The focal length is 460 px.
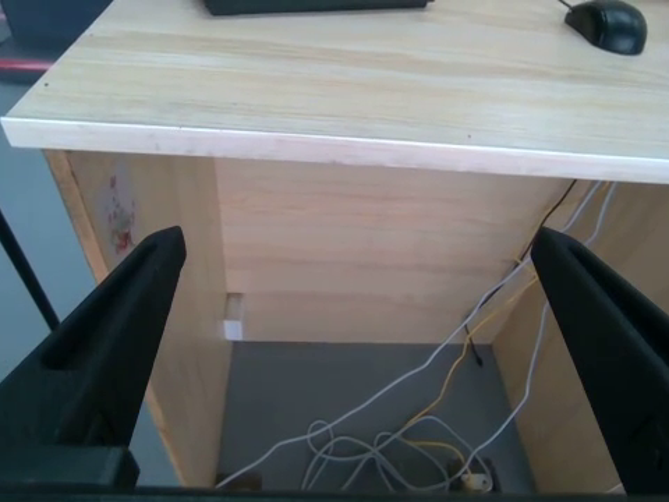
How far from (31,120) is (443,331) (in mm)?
1219

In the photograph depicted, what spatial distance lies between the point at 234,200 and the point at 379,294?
1.502ft

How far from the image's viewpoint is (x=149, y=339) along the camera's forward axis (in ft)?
0.353

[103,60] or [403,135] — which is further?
[103,60]

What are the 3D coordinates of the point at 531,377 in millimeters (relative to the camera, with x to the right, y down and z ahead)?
(496, 318, 1166)

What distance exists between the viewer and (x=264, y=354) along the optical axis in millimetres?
1283

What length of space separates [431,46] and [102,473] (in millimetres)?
385

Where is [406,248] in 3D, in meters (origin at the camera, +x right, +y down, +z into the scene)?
(0.167, -0.004, 1.079)

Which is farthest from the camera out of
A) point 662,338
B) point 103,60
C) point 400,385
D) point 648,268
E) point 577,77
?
point 400,385

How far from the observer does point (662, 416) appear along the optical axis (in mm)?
83

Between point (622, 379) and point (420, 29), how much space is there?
387mm

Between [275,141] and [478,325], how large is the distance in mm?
1165

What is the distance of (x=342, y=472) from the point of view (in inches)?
43.39

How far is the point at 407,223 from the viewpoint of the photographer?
1025 mm

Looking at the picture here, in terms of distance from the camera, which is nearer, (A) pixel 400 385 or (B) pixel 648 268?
(B) pixel 648 268

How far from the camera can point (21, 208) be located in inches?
60.19

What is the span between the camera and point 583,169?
0.265m

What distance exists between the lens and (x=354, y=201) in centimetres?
96.9

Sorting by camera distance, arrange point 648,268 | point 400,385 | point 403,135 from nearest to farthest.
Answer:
point 403,135, point 648,268, point 400,385

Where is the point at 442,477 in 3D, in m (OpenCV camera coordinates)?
(0.263, 0.549, 1.118)

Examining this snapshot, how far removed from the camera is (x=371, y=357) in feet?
4.282

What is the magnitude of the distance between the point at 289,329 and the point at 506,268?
587 mm

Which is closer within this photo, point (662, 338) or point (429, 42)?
point (662, 338)
